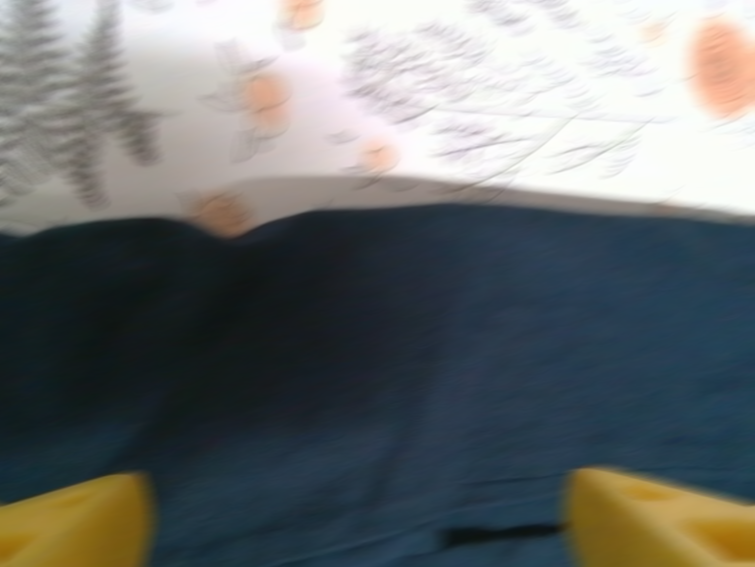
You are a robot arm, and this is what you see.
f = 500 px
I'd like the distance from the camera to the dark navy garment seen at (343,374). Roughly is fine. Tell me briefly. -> Estimated at 14cm.
